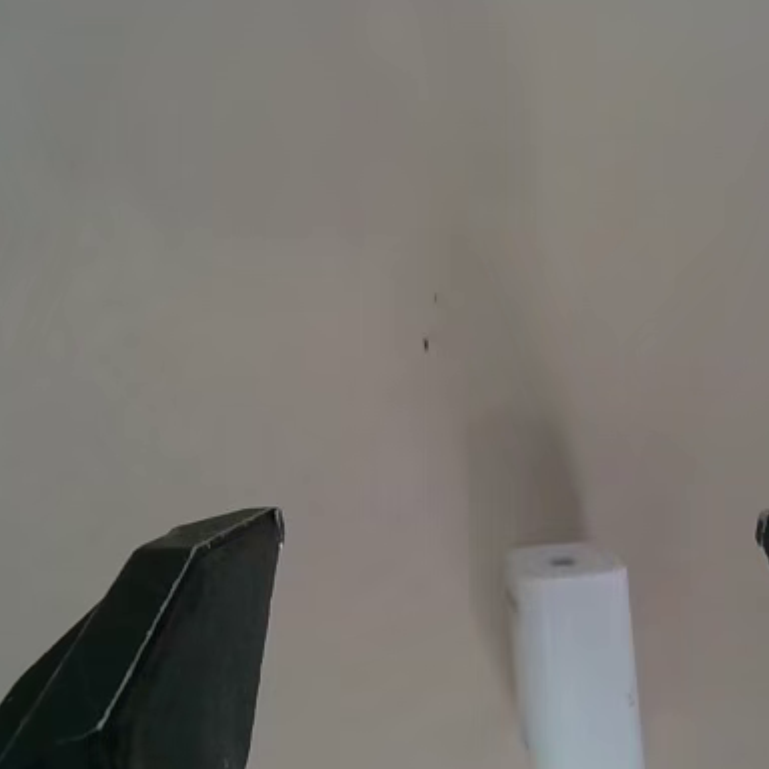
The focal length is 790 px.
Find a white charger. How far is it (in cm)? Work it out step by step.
Position in the image: (573, 673)
Edges: (520, 699), (637, 687)
Size in pixels = √((637 − 520)² + (699 − 687)²) = 118 px
Real size ≈ 2.2 cm
Depth = focal length × real size / size in pixels = 790 × 2.2 / 118 = 14.7 cm
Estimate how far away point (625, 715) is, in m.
0.14
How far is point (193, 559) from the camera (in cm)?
7.5
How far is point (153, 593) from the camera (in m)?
0.07
